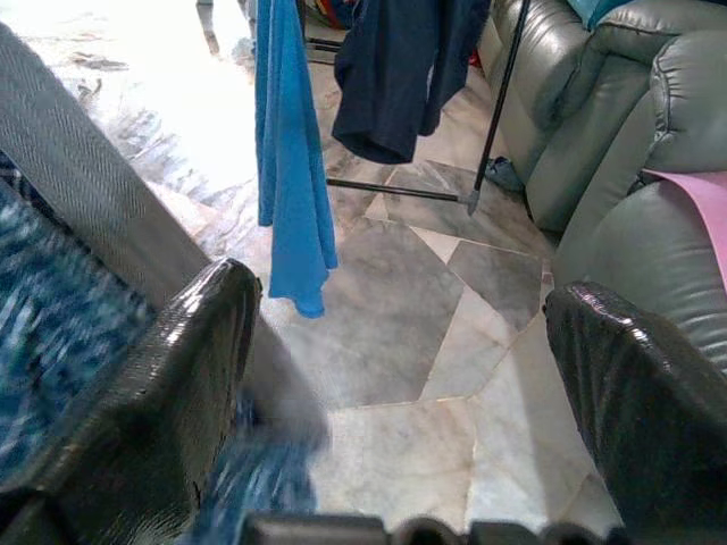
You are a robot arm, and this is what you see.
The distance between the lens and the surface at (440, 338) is 37.7 inches.
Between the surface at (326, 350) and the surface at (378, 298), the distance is 6.9 inches.
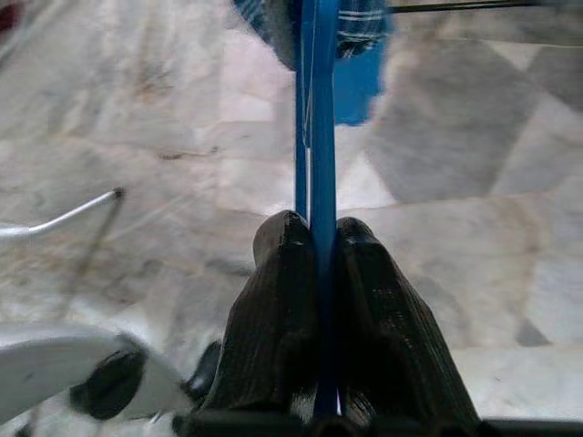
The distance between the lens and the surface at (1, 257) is 39.3 inches.
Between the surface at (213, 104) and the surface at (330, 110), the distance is 40.3 inches.
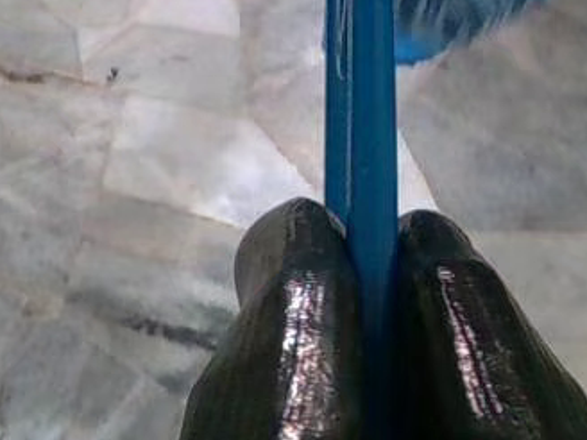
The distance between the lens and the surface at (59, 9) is 41.6 inches.
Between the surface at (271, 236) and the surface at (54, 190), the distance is 35.4 inches.
